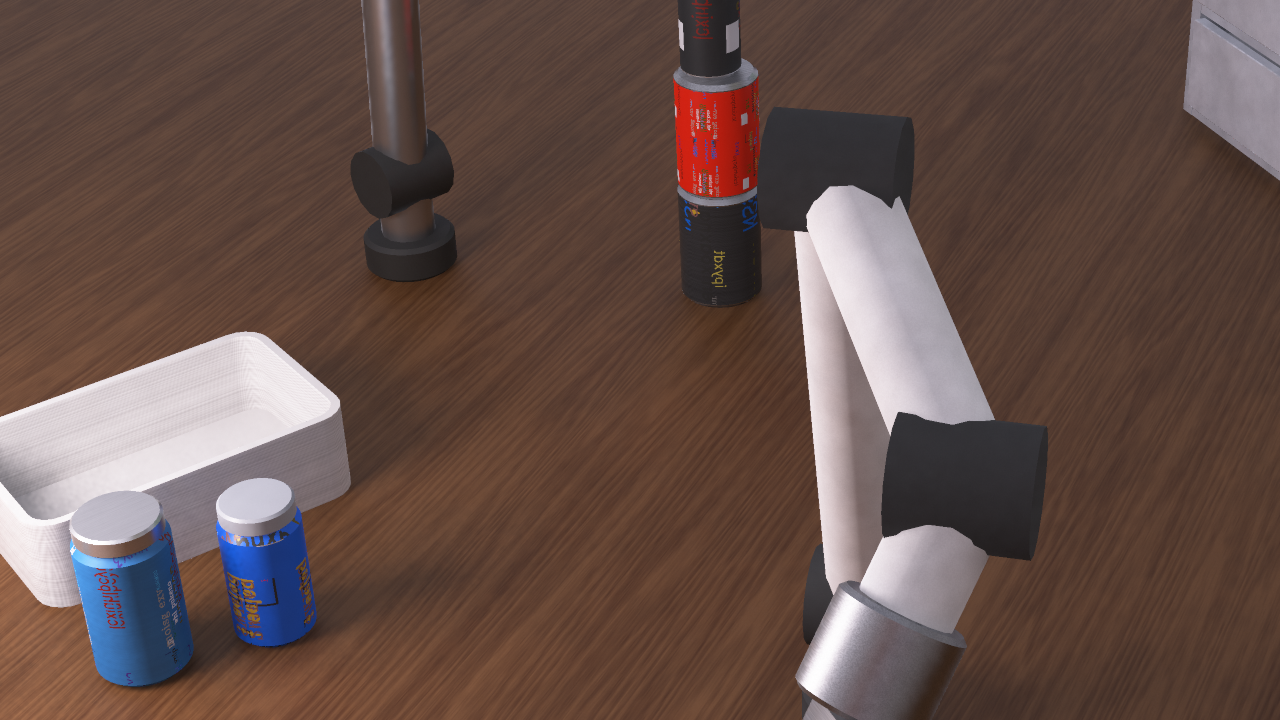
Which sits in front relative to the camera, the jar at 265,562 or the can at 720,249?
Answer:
the jar
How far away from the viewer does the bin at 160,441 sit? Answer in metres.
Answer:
approximately 1.85 meters
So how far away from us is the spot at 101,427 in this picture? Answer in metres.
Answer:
approximately 1.81 meters
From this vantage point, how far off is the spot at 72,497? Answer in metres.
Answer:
approximately 1.78 meters
